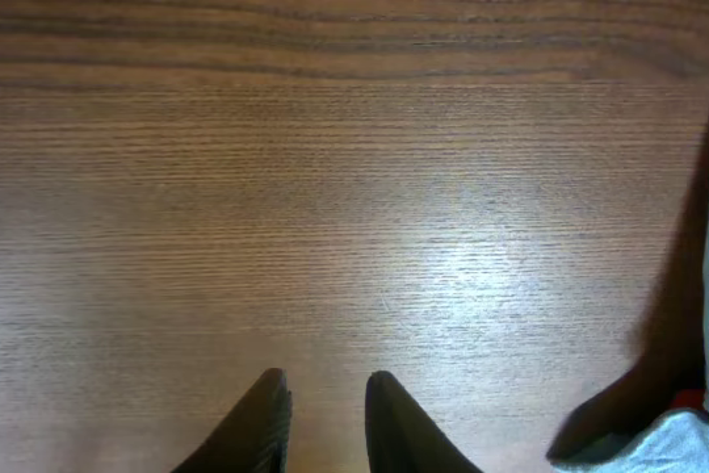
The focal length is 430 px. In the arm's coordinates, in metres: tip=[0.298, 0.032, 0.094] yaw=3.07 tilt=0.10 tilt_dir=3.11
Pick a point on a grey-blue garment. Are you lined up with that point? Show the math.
Grey-blue garment: pixel (692, 442)
Where the gripper would land: (302, 217)
Error right in the picture ≈ 0.210 m
Error up in the picture ≈ -0.126 m
Picture right, in the arm's axes = (cos(yaw), sin(yaw)) = (cos(3.07), sin(3.07)) = (-0.997, 0.072)
Picture up, in the arm's axes = (-sin(yaw), cos(yaw)) = (-0.072, -0.997)
Move = error right · picture right + error up · picture up = 0.210 · (-0.997, 0.072) + (-0.126) · (-0.072, -0.997) = (-0.200, 0.141) m
Target = tip + move = (0.298, 0.032) + (-0.200, 0.141) = (0.098, 0.173) m
Distance to move = √((-0.200)² + 0.141²) = 0.245 m
Lined up (within 0.02 m)? 0.245 ≥ 0.02, so no
